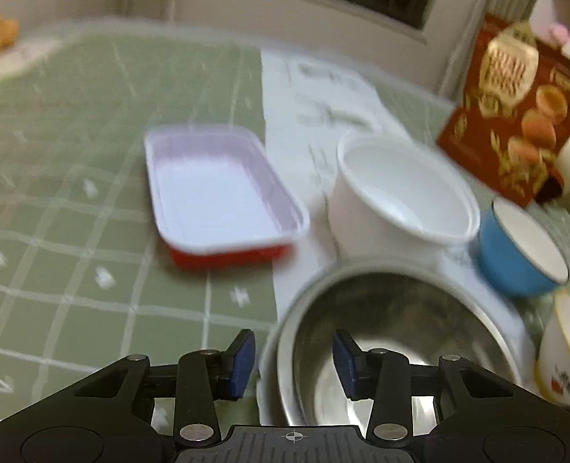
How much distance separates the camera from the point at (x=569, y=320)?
around 248 mm

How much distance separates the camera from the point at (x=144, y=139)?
around 348 mm

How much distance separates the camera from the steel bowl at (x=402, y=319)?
around 205 mm

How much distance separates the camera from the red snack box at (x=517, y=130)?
around 512 mm

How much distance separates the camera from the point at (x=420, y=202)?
around 329 mm

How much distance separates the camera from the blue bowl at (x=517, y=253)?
around 280 mm

